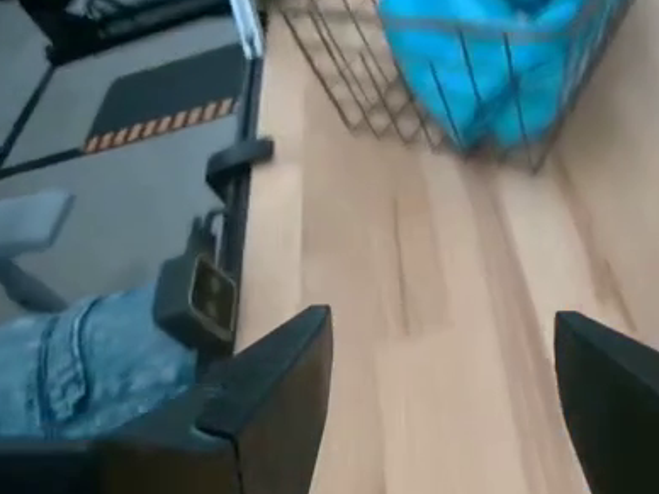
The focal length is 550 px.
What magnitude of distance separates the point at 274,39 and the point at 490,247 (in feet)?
1.183

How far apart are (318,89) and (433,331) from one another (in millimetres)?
273

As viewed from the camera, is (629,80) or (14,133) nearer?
(629,80)

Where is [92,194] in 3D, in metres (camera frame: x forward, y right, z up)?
(2.040, -0.824, 0.187)

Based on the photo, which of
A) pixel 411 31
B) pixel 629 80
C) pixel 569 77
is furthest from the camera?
pixel 411 31

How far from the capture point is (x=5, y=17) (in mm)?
3624

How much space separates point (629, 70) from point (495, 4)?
0.111m

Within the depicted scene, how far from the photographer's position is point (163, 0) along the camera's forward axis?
68.4 cm

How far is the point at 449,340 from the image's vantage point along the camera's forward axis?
304mm

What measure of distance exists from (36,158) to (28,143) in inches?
6.23

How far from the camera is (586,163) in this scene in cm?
34.0

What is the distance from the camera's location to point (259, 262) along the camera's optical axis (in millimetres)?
393

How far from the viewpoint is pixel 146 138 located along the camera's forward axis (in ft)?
7.009

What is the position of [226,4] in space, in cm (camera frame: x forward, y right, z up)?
(63.5, -11.5, 27.7)

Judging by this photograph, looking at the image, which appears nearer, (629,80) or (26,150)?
(629,80)

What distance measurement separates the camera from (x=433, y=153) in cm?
39.4

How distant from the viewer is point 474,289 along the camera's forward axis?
12.47 inches

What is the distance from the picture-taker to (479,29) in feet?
1.189

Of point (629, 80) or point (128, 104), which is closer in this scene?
point (629, 80)

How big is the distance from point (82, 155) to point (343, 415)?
2.211 m

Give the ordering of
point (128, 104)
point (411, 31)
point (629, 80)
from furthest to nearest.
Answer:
point (128, 104) > point (411, 31) > point (629, 80)

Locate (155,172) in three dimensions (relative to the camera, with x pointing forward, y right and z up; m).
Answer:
(1.988, -0.596, 0.261)

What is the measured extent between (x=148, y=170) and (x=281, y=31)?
5.044ft
